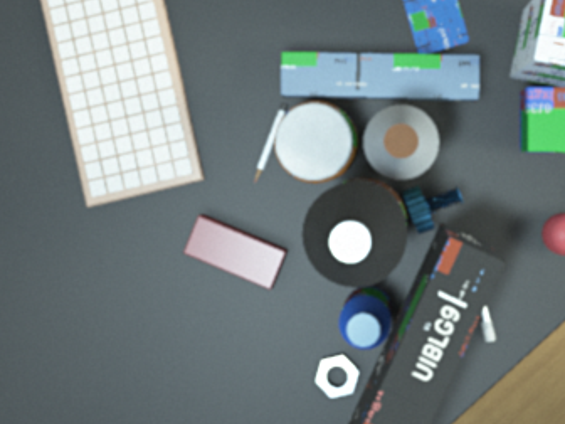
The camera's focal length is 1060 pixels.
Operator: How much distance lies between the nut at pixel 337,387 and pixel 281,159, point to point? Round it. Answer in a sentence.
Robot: My estimate is 10 in.
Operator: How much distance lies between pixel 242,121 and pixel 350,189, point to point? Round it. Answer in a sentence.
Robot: My estimate is 11 in.
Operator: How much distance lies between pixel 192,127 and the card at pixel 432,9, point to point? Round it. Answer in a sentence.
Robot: My estimate is 11 in.
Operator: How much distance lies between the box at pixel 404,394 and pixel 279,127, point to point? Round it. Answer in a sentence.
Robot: My estimate is 11 in.
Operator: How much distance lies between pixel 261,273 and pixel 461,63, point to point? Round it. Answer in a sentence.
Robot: My estimate is 12 in.
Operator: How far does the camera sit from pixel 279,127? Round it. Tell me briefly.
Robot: 40 in, roughly.
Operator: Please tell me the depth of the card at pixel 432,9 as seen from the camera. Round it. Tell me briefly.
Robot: Estimated at 43 in.
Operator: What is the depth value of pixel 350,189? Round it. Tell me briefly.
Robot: Somewhere near 35 in.
